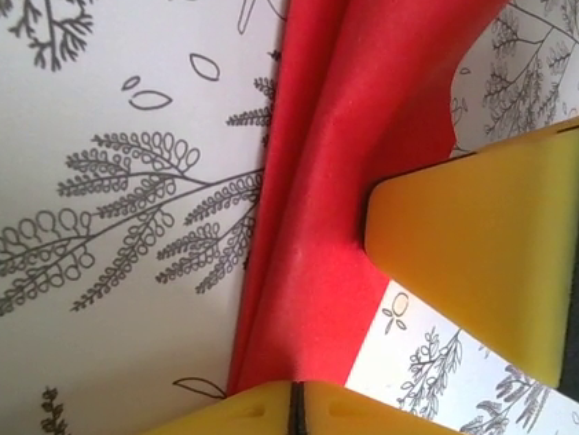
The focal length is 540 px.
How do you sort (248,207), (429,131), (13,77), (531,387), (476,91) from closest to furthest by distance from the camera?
(13,77)
(248,207)
(429,131)
(476,91)
(531,387)

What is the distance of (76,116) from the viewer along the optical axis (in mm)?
65

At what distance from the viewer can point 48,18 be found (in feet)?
0.20

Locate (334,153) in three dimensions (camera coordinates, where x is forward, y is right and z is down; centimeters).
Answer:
(9.0, 0.8, -1.1)

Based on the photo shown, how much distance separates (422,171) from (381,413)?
3.8 centimetres

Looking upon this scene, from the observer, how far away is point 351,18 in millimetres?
89

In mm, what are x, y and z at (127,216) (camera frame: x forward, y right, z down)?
(72, -22, 0)

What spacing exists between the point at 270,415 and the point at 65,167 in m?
0.04

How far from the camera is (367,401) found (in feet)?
0.26

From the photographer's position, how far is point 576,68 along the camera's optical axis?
0.18m

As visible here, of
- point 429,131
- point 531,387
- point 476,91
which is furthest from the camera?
point 531,387

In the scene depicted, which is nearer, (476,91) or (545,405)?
(476,91)

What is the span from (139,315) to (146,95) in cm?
3.0

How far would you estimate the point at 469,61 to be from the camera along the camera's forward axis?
129mm

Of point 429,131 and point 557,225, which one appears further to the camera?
point 429,131

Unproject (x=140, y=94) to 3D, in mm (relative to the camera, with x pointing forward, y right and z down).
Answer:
(71, -20, -16)

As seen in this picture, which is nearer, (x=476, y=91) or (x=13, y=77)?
(x=13, y=77)

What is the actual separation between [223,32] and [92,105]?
23 mm

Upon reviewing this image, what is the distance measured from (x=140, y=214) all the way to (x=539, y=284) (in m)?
0.06

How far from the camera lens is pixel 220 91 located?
0.08m

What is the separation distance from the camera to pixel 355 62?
0.288ft

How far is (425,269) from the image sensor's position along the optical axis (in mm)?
87

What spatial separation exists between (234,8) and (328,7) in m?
0.02
